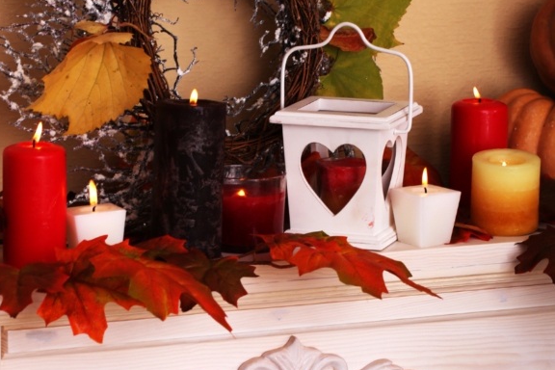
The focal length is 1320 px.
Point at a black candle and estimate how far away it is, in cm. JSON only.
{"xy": [188, 172], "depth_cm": 118.2}
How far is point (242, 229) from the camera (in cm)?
124.9
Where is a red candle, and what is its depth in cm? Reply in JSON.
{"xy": [33, 201], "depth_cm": 113.3}
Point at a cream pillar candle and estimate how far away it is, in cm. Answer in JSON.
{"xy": [506, 192], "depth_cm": 126.2}
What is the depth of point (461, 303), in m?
1.27
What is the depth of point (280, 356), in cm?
120.0
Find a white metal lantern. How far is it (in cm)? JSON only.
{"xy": [341, 132], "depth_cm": 121.1}
